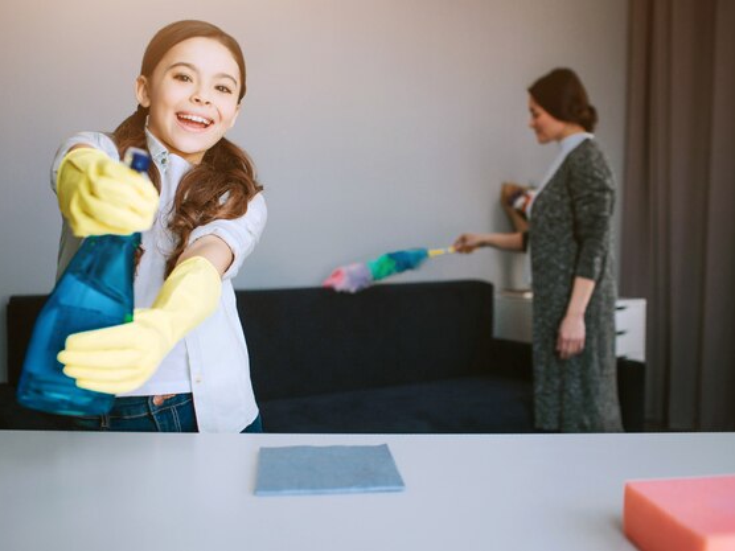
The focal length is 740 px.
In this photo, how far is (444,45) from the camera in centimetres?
309

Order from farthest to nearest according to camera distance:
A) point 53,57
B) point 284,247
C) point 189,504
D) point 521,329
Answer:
point 521,329, point 284,247, point 53,57, point 189,504

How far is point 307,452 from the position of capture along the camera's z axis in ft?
3.12

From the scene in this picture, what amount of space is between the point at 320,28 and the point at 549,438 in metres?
2.05

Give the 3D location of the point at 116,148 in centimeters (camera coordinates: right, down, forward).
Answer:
(-40, -20, 117)

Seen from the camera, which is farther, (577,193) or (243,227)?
(577,193)

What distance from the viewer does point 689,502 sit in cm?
69

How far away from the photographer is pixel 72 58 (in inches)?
85.0

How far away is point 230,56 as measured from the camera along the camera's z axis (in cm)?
120

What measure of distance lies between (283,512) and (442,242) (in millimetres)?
2449

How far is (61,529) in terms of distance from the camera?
728 millimetres

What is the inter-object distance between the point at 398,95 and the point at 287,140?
22.5 inches

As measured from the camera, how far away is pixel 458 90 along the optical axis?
3.15 meters

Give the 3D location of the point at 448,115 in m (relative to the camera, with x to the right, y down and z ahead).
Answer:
(0.35, -0.68, 3.13)

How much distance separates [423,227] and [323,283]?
562 millimetres

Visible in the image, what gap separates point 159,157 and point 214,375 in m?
0.36

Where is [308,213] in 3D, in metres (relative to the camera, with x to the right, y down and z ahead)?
(-0.22, -0.23, 2.73)

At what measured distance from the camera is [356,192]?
2857 mm

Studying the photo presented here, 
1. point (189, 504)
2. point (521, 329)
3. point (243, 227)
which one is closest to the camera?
point (189, 504)

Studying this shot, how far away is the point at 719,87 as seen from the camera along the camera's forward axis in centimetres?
327

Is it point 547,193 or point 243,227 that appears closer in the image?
point 243,227

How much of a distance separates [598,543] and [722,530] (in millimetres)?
123

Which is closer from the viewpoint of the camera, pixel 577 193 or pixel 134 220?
pixel 134 220
